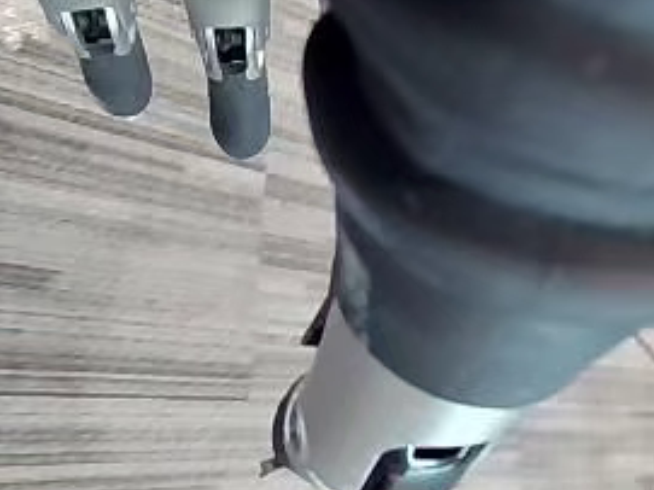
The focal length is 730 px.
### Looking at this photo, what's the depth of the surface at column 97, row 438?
Approx. 25.3 in

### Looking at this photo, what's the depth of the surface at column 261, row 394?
Approx. 29.5 in

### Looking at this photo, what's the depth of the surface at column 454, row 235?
Approx. 3.0 in

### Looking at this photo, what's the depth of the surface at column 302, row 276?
Approx. 30.8 in

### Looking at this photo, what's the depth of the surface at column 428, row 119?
Approx. 2.7 in

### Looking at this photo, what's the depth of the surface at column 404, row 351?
Approx. 4.0 in

